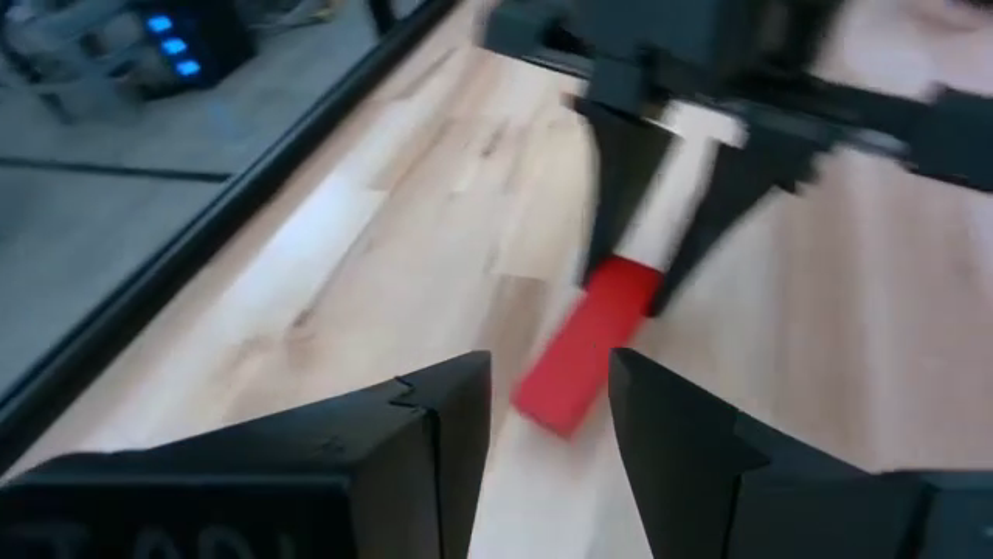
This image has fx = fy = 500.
1. what's the in-plane offset to the red block at [556, 393] from the tool tip's line
[meters] Round it.
Right by 0.01 meters / down by 0.04 meters.
2. Camera distance of the red block at [556, 393] (meters)? Round it.
0.18 meters.
